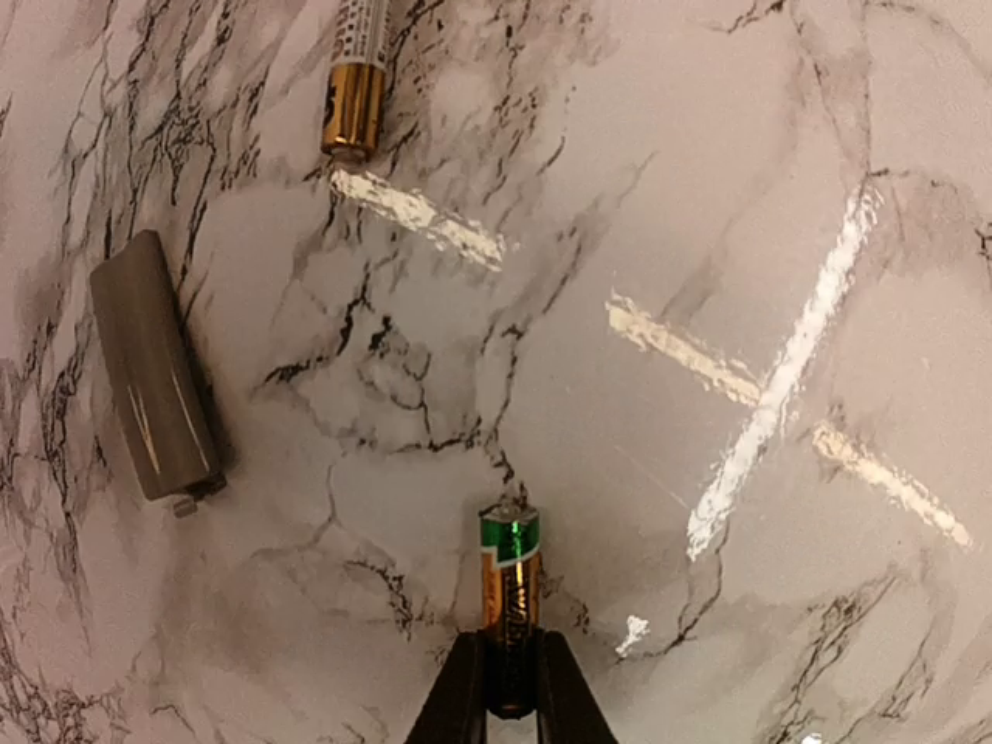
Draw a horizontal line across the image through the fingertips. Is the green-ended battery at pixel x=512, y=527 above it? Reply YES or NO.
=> YES
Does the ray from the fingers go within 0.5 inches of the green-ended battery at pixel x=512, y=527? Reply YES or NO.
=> NO
